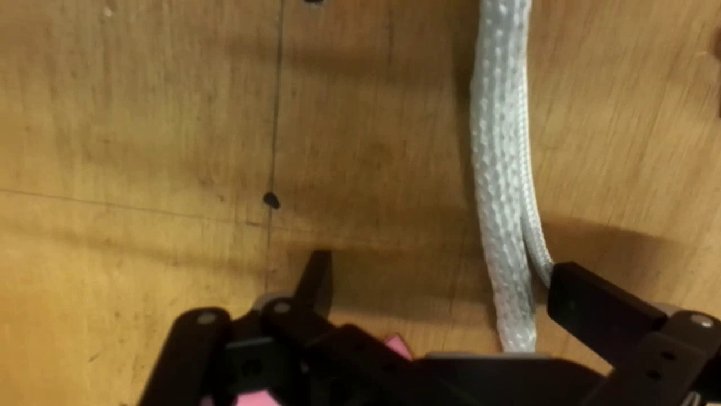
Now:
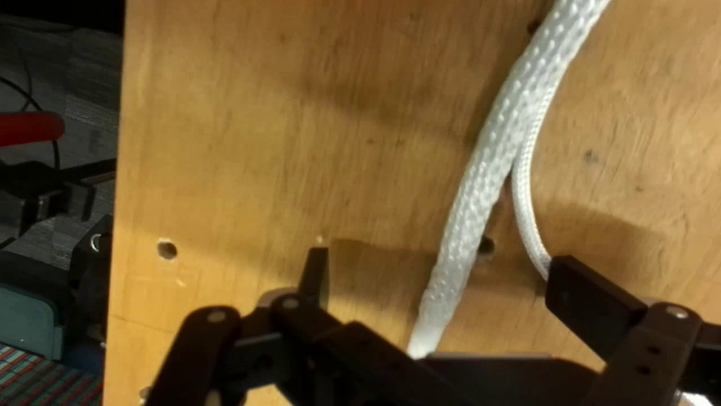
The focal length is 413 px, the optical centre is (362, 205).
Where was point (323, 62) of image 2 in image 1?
out of view
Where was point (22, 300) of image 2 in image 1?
out of view
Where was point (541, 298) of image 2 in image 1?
moved
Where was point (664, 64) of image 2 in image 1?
out of view
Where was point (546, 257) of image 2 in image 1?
moved
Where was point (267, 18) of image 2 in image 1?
out of view
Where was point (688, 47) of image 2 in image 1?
out of view
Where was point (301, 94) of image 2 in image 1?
out of view
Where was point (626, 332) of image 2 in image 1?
on the gripper
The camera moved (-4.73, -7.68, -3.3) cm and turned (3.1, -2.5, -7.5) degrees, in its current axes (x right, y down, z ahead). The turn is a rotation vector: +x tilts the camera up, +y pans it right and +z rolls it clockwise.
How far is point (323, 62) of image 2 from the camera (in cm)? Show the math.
In image 1: out of view, so can't triangulate
Estimated depth ≈ 14.8 cm
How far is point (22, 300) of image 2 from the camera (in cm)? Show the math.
In image 1: out of view, so can't triangulate
Estimated depth ≈ 123.1 cm
